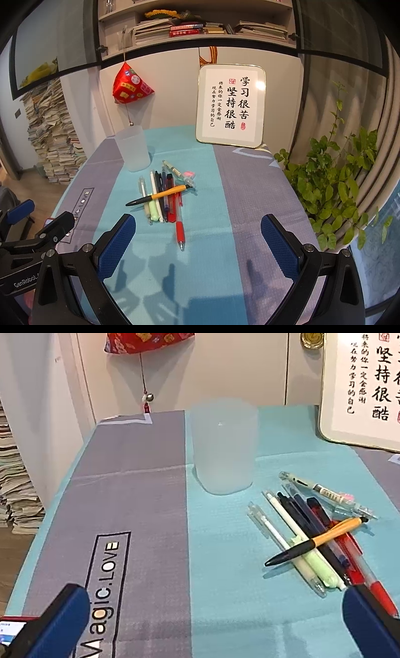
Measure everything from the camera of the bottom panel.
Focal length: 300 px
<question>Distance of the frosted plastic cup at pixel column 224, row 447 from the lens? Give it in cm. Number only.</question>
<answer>31.7</answer>
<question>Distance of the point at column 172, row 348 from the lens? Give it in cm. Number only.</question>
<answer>66.8</answer>
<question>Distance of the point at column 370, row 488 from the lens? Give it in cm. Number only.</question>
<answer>34.2</answer>
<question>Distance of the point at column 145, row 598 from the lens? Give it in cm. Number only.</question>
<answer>25.3</answer>
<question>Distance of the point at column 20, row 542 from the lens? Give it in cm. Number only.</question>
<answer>103.3</answer>
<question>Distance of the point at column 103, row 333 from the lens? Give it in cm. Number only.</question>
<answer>63.9</answer>
